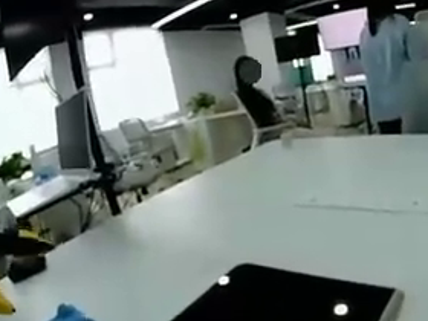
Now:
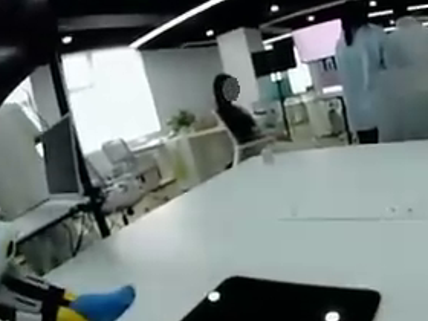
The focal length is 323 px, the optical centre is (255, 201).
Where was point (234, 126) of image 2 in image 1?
[254, 109]
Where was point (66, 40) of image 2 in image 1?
[87, 17]
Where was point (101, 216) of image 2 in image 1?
[113, 194]
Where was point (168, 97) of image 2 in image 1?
[189, 78]
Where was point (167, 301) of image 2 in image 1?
[173, 286]
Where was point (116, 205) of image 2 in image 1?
[130, 184]
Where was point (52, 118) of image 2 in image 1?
[68, 93]
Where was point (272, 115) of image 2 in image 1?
[293, 101]
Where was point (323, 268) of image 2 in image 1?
[341, 261]
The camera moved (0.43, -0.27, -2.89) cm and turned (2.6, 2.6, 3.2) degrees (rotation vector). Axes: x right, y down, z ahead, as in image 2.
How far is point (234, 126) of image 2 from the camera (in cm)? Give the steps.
Match in image 1: (254, 109)
Lens distortion: small
Without the rotation = (254, 109) rotated by (-2.6, -2.6, -3.2) degrees = (235, 125)
Disparity in x = 235 - 234 = 1 px, too small to triangulate
Estimated depth ~ 248.1 cm
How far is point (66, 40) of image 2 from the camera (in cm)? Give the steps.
Match in image 1: (87, 17)
Lens distortion: too large to triangulate
Estimated depth ~ 392.6 cm
